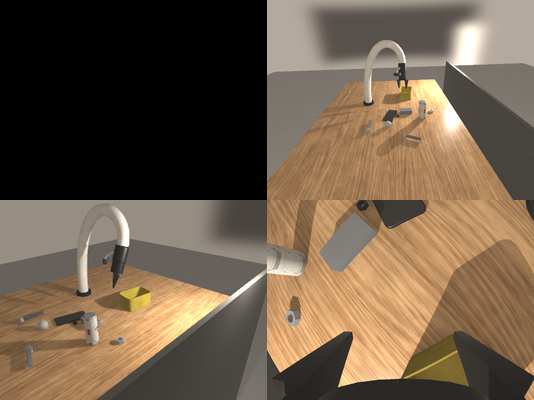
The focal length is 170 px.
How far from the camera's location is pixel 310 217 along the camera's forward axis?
0.30 m

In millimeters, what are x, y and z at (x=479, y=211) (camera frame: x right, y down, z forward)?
(128, -145, 221)

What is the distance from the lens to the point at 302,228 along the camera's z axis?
30.2 cm

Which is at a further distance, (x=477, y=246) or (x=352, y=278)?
(x=352, y=278)

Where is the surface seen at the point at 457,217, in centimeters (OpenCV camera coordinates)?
(9.0, -13.2, 23.0)

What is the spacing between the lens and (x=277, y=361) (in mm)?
341

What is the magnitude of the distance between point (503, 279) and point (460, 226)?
0.11 m

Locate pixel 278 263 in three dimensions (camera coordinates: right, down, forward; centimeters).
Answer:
(-21.1, -6.2, 22.7)

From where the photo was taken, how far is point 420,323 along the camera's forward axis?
0.25m

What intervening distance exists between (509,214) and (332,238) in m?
0.30

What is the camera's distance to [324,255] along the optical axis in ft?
0.82

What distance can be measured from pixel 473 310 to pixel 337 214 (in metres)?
0.30

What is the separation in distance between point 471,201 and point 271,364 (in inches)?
28.42

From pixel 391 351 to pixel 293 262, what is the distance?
0.794 feet

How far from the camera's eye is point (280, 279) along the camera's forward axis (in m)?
0.32

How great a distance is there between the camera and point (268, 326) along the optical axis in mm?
342

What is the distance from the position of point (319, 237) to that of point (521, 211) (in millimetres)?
382

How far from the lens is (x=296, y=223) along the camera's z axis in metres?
0.31

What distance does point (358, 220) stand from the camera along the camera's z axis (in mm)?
234
